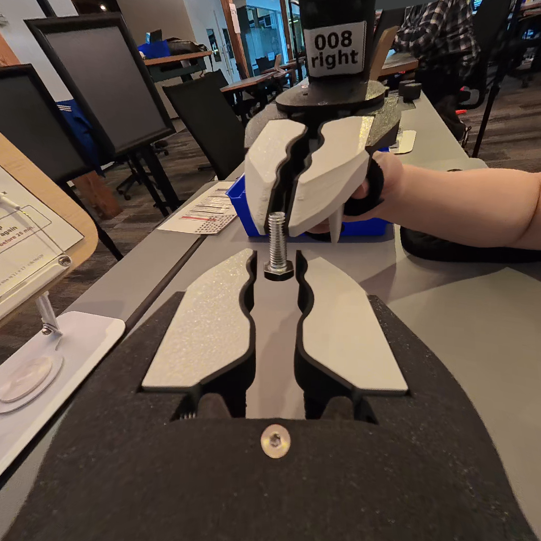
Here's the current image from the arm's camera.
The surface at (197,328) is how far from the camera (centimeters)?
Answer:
8.0 cm.
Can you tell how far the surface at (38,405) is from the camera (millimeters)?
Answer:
322 mm.
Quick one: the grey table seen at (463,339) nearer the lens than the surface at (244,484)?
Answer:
No.
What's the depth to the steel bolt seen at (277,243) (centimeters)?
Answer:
10.8 cm.
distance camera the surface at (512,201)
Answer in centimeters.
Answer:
26.4 cm.
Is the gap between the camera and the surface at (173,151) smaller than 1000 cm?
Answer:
Yes.
